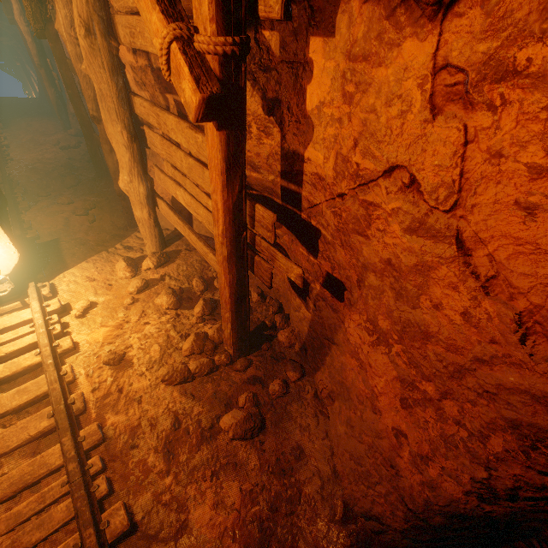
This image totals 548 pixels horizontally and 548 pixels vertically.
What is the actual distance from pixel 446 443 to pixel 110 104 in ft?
15.1

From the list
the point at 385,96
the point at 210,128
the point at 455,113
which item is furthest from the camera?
the point at 210,128

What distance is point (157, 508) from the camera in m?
2.34

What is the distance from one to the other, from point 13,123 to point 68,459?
487 inches

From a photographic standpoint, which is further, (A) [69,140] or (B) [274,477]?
(A) [69,140]

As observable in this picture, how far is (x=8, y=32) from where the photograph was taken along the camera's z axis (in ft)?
44.2

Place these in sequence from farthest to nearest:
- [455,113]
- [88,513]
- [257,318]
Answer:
[257,318] → [88,513] → [455,113]

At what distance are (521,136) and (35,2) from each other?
6.82 meters

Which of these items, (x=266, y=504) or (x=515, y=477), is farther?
(x=266, y=504)

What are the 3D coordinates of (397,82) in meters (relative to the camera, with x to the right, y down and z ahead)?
(0.59, -0.92, 1.31)

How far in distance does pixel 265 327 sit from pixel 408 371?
7.15 feet

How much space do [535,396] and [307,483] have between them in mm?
2013

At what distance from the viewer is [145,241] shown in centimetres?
466

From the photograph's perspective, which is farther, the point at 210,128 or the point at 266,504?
the point at 266,504

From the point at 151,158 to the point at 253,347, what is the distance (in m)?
3.80

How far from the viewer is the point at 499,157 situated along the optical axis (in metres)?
1.11

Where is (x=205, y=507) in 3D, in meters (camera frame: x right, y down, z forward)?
(-0.59, 2.01, 2.36)

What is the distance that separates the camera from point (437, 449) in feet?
5.78

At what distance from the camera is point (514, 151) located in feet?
3.48

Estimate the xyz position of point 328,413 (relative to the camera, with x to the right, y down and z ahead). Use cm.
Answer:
(56, 143, 281)

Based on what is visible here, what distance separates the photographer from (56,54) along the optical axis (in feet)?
17.4

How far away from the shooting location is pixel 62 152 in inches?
309

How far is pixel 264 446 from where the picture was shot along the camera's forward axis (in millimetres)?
2723
